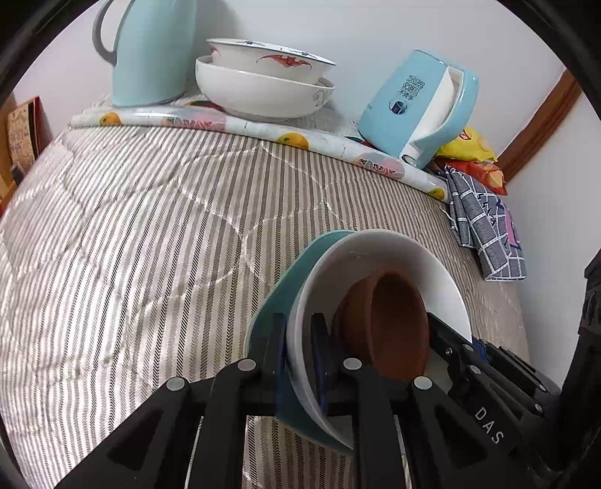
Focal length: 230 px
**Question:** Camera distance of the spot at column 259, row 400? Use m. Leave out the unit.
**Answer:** 0.065

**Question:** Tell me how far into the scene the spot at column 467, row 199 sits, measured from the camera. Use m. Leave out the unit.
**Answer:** 0.277

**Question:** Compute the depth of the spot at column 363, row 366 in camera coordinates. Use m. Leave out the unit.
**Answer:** 0.075

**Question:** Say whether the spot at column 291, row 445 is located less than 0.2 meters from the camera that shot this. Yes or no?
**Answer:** yes

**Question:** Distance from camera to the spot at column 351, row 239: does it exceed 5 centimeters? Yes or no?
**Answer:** yes

